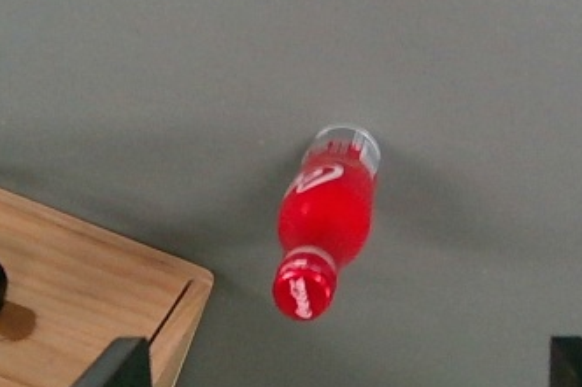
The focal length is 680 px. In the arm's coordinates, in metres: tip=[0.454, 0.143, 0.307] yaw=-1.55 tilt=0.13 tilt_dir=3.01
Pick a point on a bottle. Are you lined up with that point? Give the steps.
Bottle: pixel (328, 200)
Where the gripper would land: (381, 74)
Offset right in the image ≈ -0.027 m
Offset up in the image ≈ -0.046 m
Image right, in the arm's axes = (cos(yaw), sin(yaw)) = (cos(-1.55), sin(-1.55)) = (0.021, -1.000)
Image up, in the arm's axes = (-sin(yaw), cos(yaw)) = (1.000, 0.021)
Move = offset right × image right + offset up × image up = -0.027 × (0.021, -1.000) + (-0.046) × (1.000, 0.021) = (-0.047, 0.026) m
Goal = tip + move = (0.454, 0.143) + (-0.047, 0.026) = (0.407, 0.169) m
Length of the move = √((-0.047)² + 0.026²) = 0.054 m
Lined up (within 0.02 m)? 0.054 ≥ 0.02, so no
